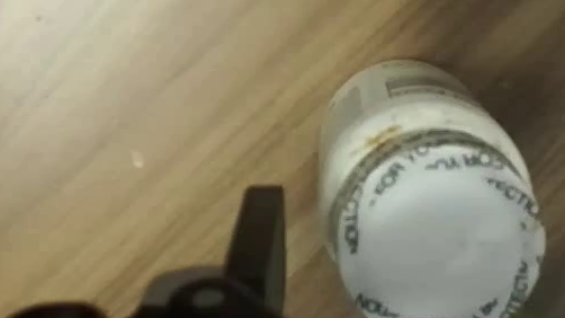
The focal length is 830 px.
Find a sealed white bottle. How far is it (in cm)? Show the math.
Pixel: (437, 240)
Opposite edges: (323, 226), (531, 174)
Apparent size = √((531 - 323)² + (226 - 174)²) = 214 px
Actual size ≈ 4.1 cm
Depth = focal length · actual size / apparent size = 830 · 4.1 / 214 = 15.9 cm
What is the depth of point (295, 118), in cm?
23.5
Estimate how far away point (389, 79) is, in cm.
20.5
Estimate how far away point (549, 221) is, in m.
0.243
